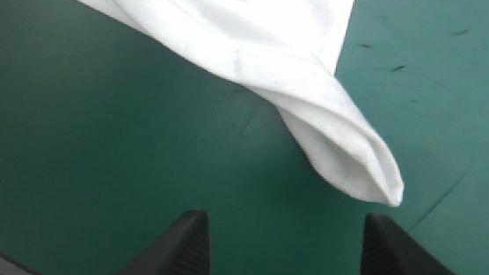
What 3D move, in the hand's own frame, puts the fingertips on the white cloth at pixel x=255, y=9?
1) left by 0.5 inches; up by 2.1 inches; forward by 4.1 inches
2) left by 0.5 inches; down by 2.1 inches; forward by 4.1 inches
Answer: 1
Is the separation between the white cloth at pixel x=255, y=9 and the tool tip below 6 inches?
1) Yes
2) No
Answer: 1
